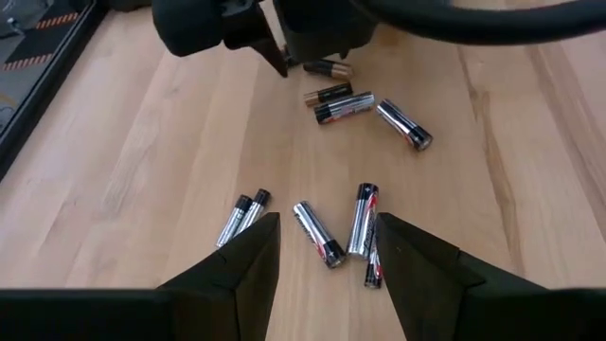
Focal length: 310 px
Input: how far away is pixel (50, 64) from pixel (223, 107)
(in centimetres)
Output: 31.1
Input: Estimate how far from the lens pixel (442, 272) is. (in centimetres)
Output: 6.6
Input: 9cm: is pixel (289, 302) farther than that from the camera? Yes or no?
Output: yes
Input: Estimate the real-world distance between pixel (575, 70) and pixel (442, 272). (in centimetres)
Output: 24.5
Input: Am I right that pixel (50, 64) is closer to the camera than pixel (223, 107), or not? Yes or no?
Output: no
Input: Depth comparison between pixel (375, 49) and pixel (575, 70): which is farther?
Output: pixel (375, 49)
